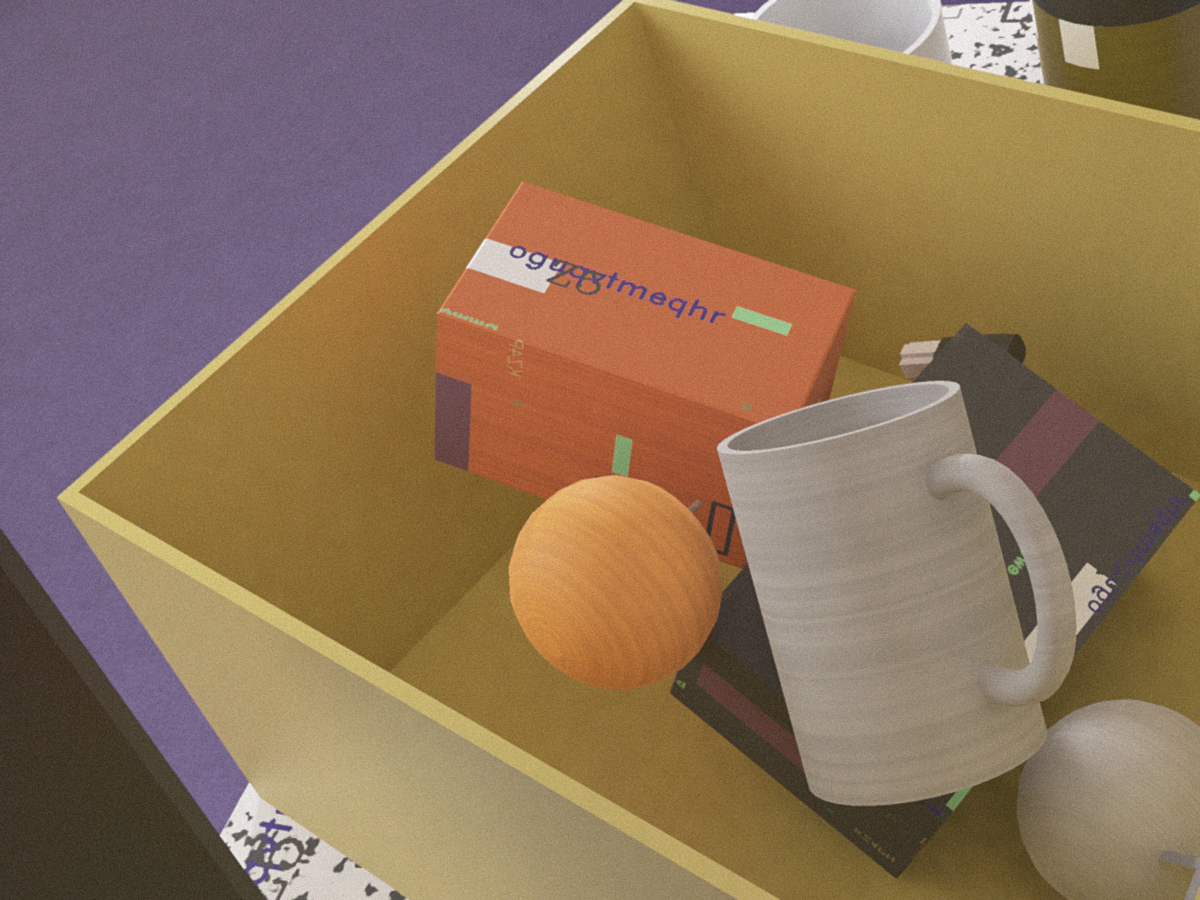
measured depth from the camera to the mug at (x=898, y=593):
54.3 centimeters
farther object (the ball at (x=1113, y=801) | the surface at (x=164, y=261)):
the surface at (x=164, y=261)
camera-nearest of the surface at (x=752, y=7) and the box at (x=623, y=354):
the box at (x=623, y=354)
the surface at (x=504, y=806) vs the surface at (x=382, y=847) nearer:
the surface at (x=504, y=806)
